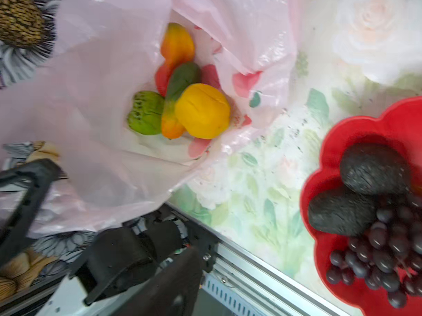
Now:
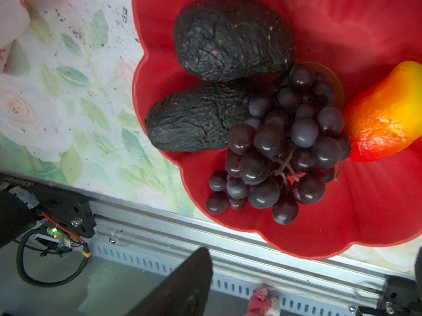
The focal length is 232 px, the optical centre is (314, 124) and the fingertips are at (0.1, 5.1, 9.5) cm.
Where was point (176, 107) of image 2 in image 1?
[331, 204]
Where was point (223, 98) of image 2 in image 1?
[360, 203]
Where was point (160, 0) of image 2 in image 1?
[338, 142]
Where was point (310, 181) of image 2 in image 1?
[421, 279]
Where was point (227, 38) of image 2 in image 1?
[378, 174]
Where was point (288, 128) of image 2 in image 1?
[409, 238]
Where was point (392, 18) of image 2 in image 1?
out of view
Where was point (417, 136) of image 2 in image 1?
out of view
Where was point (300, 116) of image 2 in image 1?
[416, 229]
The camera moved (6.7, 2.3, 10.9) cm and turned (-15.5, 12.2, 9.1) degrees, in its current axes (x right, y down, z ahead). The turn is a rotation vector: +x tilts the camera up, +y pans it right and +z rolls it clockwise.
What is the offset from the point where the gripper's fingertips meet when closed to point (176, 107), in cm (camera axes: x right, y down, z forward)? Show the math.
In image 1: (331, 204)
Lens distortion: small
Corrected for the turn = (331, 204) rotated by (15.5, -12.2, -9.1) degrees = (289, 139)
Shift in x = 289 − 176 = 113 px
Pixels from centre = 289 − 314 = -25 px
Depth = (focal length × move right − pixels from centre × move ahead) ÷ shift = (232 × 6.7 − (-25) × 10.9) ÷ 113 = (1554.4 − (-272.5)) ÷ 113 = 1826.9 ÷ 113 = 16.2 cm
Right of the camera = (x − centre x) × depth ÷ focal length = (176 − 314) × 16.2 ÷ 232 = -9.6 cm
Down from the camera = (y − centre y) × depth ÷ focal length = (107 − 124) × 16.2 ÷ 232 = -1.2 cm
Offset = (right, down, depth) − fingertips = (-9.6, -1.2, 16.2) − (0.1, 5.1, 9.5) = (-9.7, -6.3, 6.7) cm
Would the fingertips close on that exact spot? no
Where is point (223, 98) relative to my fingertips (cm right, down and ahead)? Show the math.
In image 1: (360, 203)
Lens distortion: small
Corrected for the turn = (360, 203) rotated by (15.5, -12.2, -9.1) degrees = (315, 133)
Shift in x = 315 − 223 = 92 px
Pixels from centre = 315 − 314 = 1 px
Depth = (focal length × move right − pixels from centre × move ahead) ÷ shift = (232 × 6.7 − 1 × 10.9) ÷ 92 = (1554.4 − 10.9) ÷ 92 = 1543.5 ÷ 92 = 16.8 cm
Right of the camera ≈ -6.6 cm
Down from the camera ≈ -1.7 cm
Offset = (right, down, depth) − fingertips = (-6.6, -1.7, 16.8) − (0.1, 5.1, 9.5) = (-6.7, -6.8, 7.3) cm
Would the fingertips close on that exact spot? no
